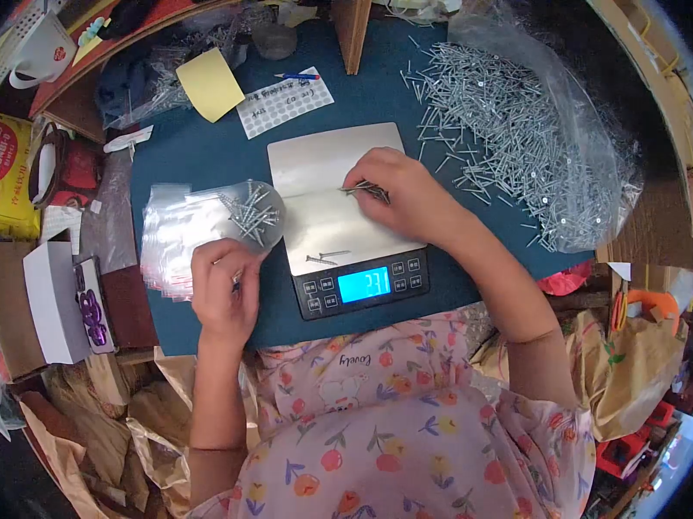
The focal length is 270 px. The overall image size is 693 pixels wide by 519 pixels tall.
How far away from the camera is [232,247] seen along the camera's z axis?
0.701 feet

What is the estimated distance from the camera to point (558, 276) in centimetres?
52.2

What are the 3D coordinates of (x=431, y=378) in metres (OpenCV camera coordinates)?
(0.111, 0.156, 0.311)

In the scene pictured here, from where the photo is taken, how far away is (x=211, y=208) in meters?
0.310

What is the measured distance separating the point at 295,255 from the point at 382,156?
140 mm

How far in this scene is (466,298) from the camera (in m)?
0.340

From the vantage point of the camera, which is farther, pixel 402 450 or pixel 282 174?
pixel 282 174

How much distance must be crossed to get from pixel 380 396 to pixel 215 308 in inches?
8.45

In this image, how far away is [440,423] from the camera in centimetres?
21.2

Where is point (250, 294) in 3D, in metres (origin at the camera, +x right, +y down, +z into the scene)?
(-0.090, 0.033, 0.238)

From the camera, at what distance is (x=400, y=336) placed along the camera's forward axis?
35.9 centimetres

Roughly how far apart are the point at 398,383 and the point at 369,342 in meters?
0.073

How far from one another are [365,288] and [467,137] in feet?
0.873

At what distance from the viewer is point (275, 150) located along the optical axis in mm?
286

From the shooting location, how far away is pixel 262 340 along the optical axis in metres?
0.321

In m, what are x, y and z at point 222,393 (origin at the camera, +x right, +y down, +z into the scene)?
(-0.137, 0.151, 0.246)

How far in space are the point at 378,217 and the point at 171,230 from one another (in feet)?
0.889

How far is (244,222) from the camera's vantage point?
0.244 metres

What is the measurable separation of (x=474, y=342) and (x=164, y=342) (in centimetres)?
93.2
